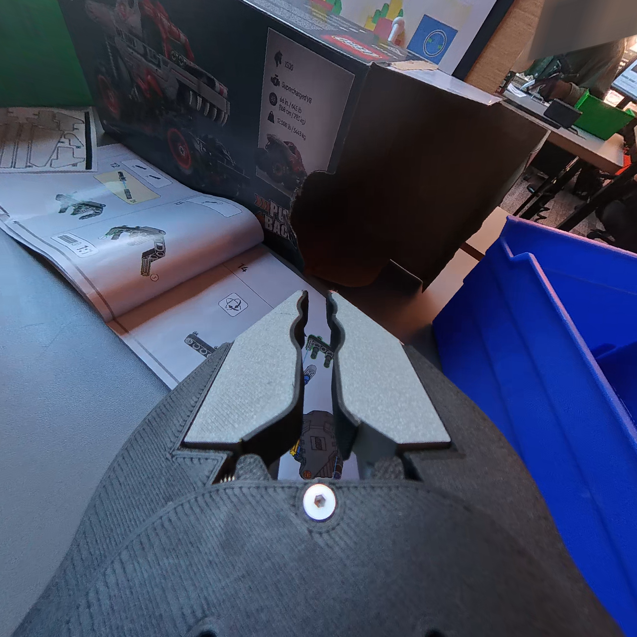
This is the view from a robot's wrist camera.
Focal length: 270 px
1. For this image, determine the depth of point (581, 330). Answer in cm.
Its depth is about 23.8 centimeters.
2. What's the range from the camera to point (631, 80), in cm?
The depth is 144.5 centimeters.
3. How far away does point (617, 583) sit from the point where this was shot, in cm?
Estimated at 9.0 centimeters.
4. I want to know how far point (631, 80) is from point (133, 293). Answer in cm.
The distance is about 255.5 centimeters.
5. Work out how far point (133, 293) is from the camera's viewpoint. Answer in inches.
Point (133, 293) sits about 6.3 inches away.
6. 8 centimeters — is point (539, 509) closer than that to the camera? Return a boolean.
true
